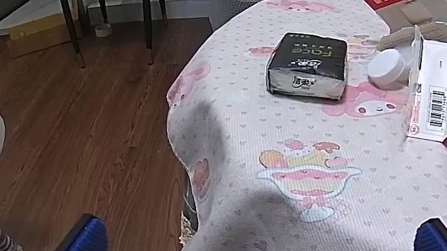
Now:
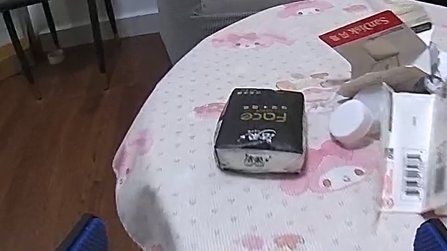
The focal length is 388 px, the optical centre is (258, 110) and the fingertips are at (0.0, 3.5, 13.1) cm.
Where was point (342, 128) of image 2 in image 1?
[378, 70]
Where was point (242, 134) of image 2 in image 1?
[292, 61]
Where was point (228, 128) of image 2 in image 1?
[280, 57]
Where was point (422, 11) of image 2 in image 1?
out of view
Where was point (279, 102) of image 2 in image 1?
[326, 44]
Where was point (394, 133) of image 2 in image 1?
[423, 72]
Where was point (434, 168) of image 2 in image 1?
out of view
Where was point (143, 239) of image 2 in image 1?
[189, 157]
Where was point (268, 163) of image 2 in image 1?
[313, 86]
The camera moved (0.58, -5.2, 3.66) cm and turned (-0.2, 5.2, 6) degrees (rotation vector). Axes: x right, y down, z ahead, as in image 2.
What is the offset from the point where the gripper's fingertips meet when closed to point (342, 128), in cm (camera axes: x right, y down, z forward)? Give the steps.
In image 1: (378, 70)
Lens distortion: small
With the camera's turn undone = (378, 70) rotated by (0.2, -5.2, -6) degrees = (336, 59)
Disparity in y = 59 − 128 = -69 px
Pixels from centre = 59 − 110 = -51 px
Depth = (focal length × move down − pixels from centre × move ahead) ÷ disparity = (388 × (-5.2) − (-51) × 3.66) ÷ (-69) = (-2017.6 − (-186.66)) ÷ (-69) = -1830.94 ÷ (-69) = 26.5 cm
Right of the camera = (x − centre x) × depth ÷ focal length = (342 − 258) × 26.5 ÷ 388 = 5.7 cm
Down from the camera = (y − centre y) × depth ÷ focal length = (128 − 110) × 26.5 ÷ 388 = 1.2 cm
From the fingertips = (right, down, depth) − fingertips = (5.7, 1.2, 26.5) − (0.0, 3.5, 13.1) = (5.7, -2.3, 13.4) cm
Would closing now pinch that exact spot? no
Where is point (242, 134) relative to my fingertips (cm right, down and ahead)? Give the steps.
In image 1: (292, 61)
Lens distortion: small
With the camera's turn undone = (292, 61) rotated by (0.2, -5.2, -6) degrees = (251, 58)
Disparity in y = 58 − 134 = -76 px
Pixels from centre = 58 − 110 = -52 px
Depth = (focal length × move down − pixels from centre × move ahead) ÷ disparity = (388 × (-5.2) − (-52) × 3.66) ÷ (-76) = (-2017.6 − (-190.32)) ÷ (-76) = -1827.28 ÷ (-76) = 24.0 cm
Right of the camera = (x − centre x) × depth ÷ focal length = (242 − 258) × 24.0 ÷ 388 = -1.0 cm
Down from the camera = (y − centre y) × depth ÷ focal length = (134 − 110) × 24.0 ÷ 388 = 1.5 cm
From the fingertips = (right, down, depth) − fingertips = (-1.0, 1.5, 24.0) − (0.0, 3.5, 13.1) = (-1.0, -2.0, 10.9) cm
Would closing now pinch that exact spot? no
